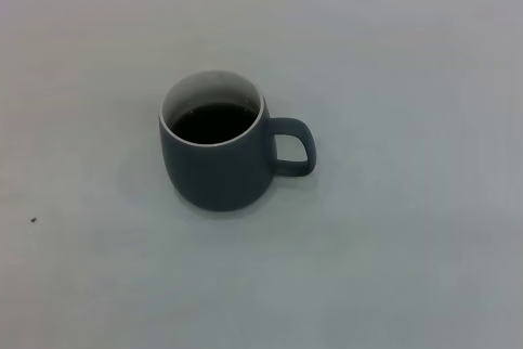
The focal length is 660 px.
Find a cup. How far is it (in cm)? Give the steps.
Location: (216, 163)
Edges: (198, 73), (261, 196)
Apparent size = √((261 − 198)² + (196 − 73)²) = 138 px
True size ≈ 11.5 cm
Depth = focal length × true size / apparent size = 660 × 11.5 / 138 = 55.0 cm
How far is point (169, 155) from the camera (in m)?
0.534
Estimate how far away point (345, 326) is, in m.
0.532
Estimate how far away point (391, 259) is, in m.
0.564
